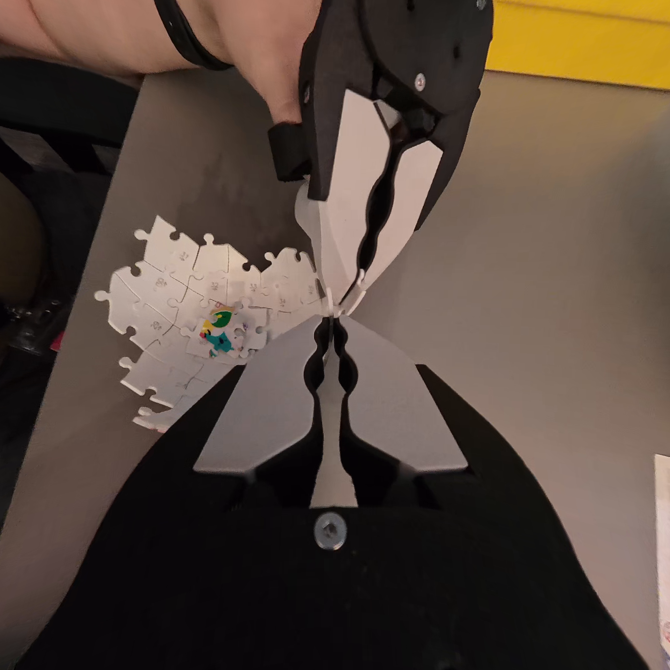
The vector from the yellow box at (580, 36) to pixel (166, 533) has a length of four hundred twenty-six millimetres.
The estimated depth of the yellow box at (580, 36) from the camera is two hundred forty-two millimetres.
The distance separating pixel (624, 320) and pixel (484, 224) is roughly one hundred thirty-eight millimetres.
